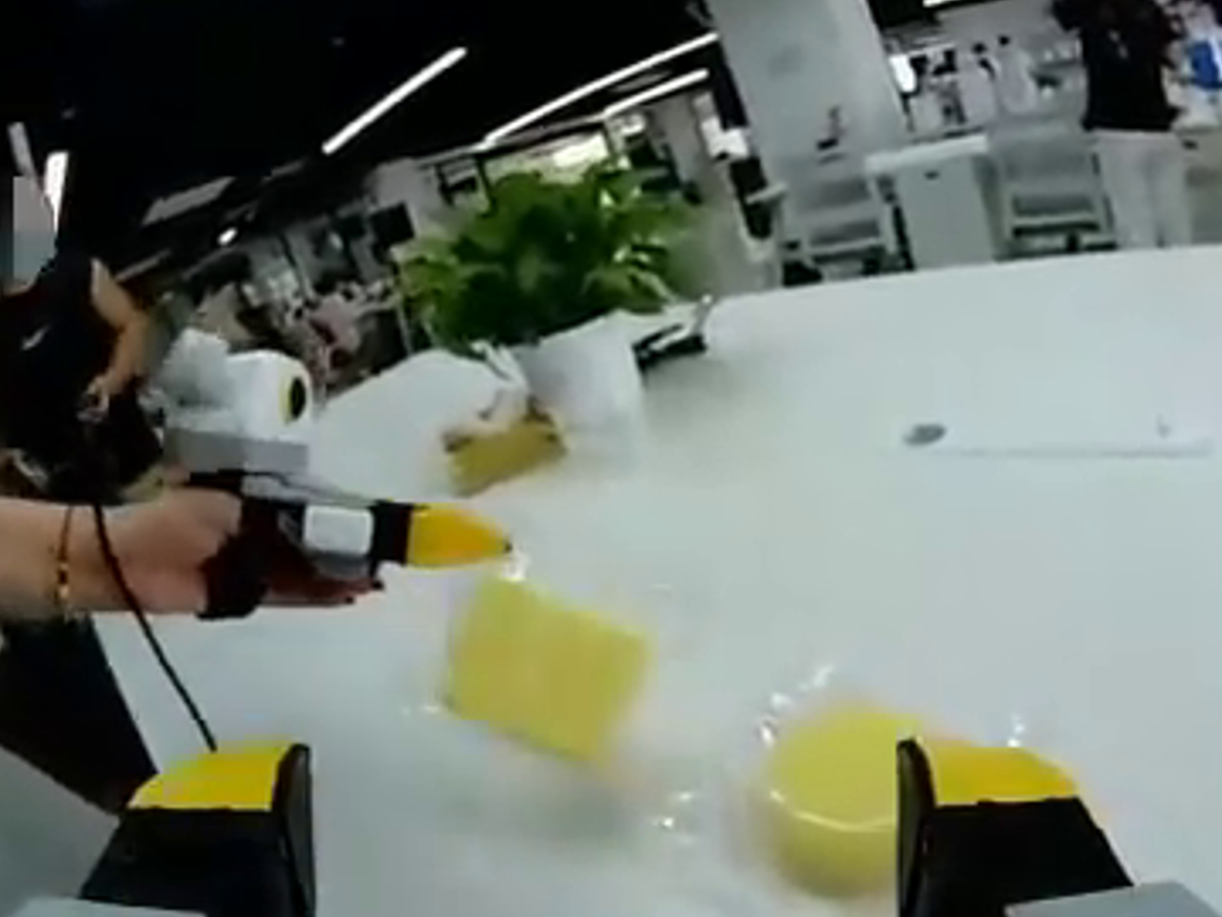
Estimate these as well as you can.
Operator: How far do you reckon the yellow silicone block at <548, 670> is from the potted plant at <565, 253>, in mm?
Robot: 587 millimeters
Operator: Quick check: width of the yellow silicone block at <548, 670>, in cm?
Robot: 9.0 centimeters
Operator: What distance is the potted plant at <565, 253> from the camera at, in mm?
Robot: 817 millimeters
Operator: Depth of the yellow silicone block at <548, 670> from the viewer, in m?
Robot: 0.328 meters
